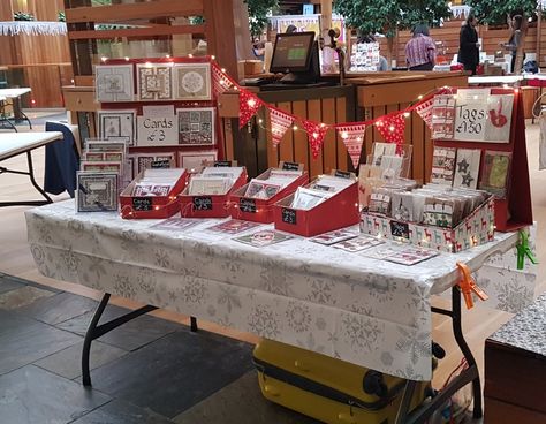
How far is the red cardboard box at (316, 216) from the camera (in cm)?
205.5
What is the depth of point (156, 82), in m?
2.637
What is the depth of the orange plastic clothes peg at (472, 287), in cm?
171.3
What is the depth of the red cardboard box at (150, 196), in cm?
234.0
